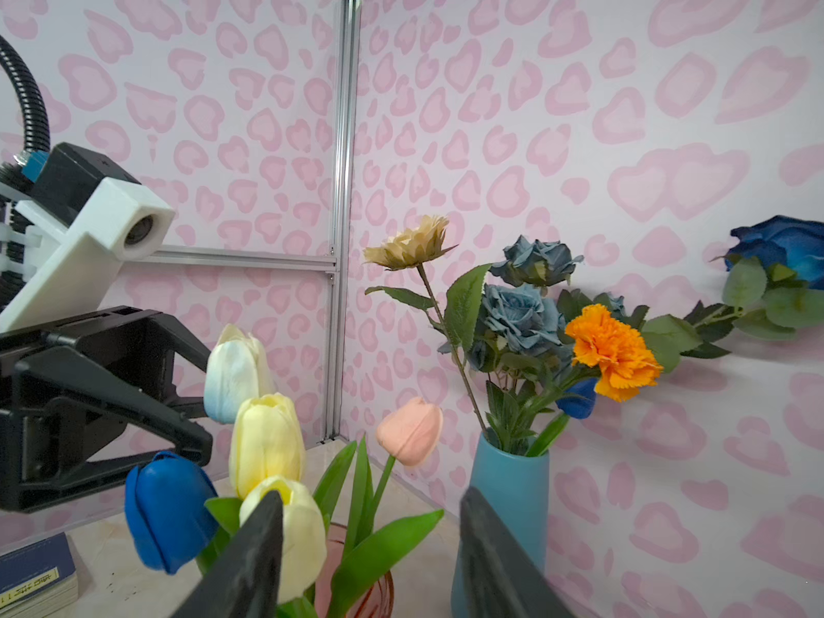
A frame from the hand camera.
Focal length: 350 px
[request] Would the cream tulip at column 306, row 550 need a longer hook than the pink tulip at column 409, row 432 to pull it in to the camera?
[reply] No.
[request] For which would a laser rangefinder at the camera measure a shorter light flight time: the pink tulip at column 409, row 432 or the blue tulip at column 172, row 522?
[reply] The blue tulip.
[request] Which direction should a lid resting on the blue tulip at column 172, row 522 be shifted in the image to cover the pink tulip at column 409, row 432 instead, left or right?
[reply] Right.
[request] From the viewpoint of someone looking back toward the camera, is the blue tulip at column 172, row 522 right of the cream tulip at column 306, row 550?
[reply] Yes.
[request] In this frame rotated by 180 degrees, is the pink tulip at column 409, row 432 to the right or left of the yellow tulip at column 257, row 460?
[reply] Left.
